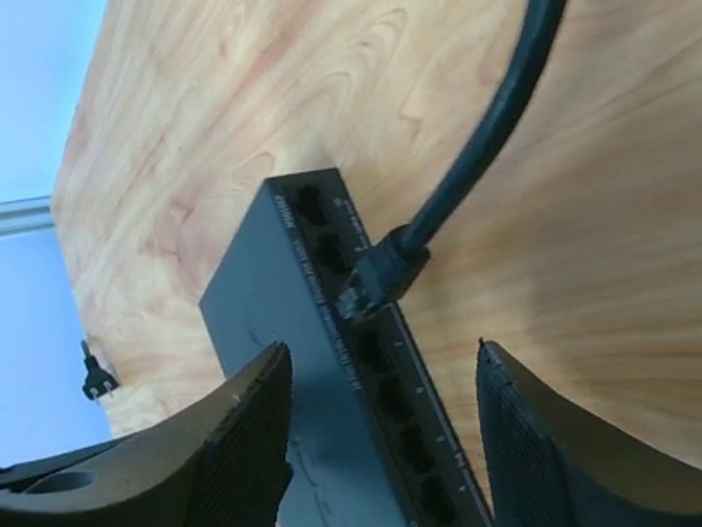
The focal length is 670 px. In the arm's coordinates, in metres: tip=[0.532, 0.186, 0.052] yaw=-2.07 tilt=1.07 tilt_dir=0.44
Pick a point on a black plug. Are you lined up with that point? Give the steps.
Black plug: pixel (384, 272)
Going straight down, the gripper lands at: (490, 330)
Error right in the image ≈ -0.018 m
Error up in the image ≈ 0.014 m
Image right, in the arm's axes = (cos(yaw), sin(yaw)) = (cos(-2.07), sin(-2.07)) = (-0.479, -0.878)
Image up, in the arm's axes = (-sin(yaw), cos(yaw)) = (0.878, -0.479)
Move = error right · image right + error up · image up = -0.018 · (-0.479, -0.878) + 0.014 · (0.878, -0.479) = (0.021, 0.009) m
New position = tip + move = (0.532, 0.186) + (0.021, 0.009) = (0.553, 0.195) m
Distance to move = √(0.021² + 0.009²) = 0.023 m
Lined up (within 0.02 m)? 0.023 ≥ 0.02, so no
